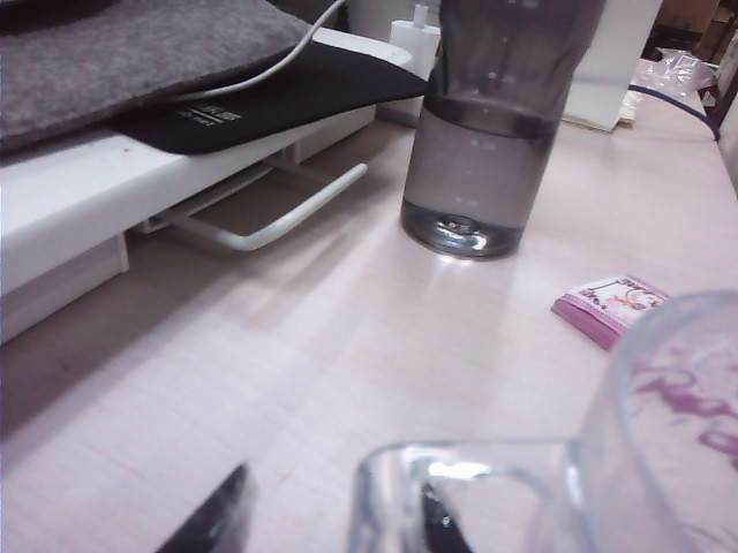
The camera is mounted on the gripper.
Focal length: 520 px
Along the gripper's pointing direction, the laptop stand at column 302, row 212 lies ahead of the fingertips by 14.2 cm.
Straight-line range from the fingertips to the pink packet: 19.1 cm.
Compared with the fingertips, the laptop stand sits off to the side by 2.4 cm to the left.
